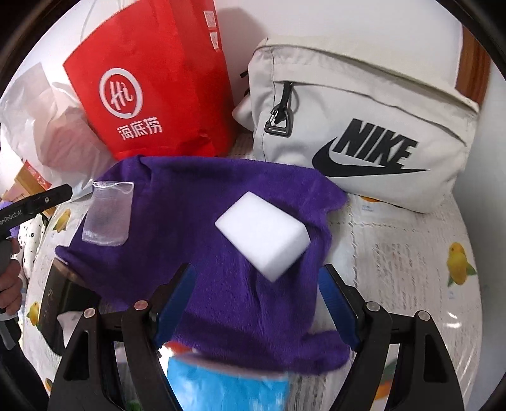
Question: How much distance separates the camera from the pale Nike bag near column 363, row 132? In inches, please. Answer in JSON.
Answer: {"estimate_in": 6.5}

Question: Which one is more distant from the lens: the white sponge block near column 262, row 234 or the pouch near column 107, row 215? Answer in JSON.
Answer: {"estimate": "pouch"}

Question: Grasp planning: width of the white sponge block near column 262, row 234? In inches, please. Answer in JSON.
Answer: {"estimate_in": 1.9}

Question: Not the pixel distance, the real one: how far is the pouch near column 107, row 215 from the tablecloth near column 411, row 268? In inches, please. Answer in JSON.
Answer: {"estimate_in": 16.2}

